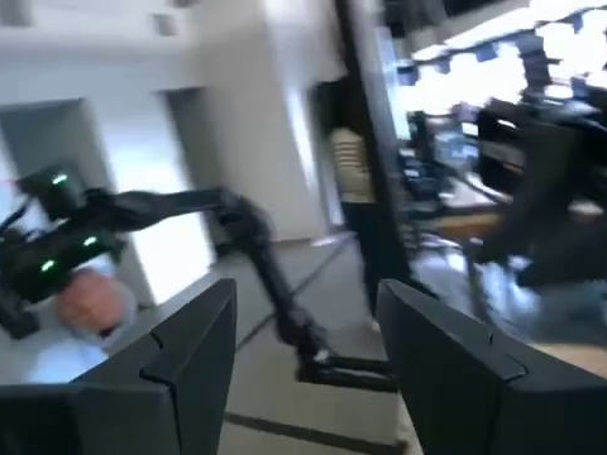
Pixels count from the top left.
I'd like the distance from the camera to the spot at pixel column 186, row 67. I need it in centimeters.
470.0 centimeters
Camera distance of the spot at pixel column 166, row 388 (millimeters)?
54 millimeters
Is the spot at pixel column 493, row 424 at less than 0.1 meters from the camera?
yes
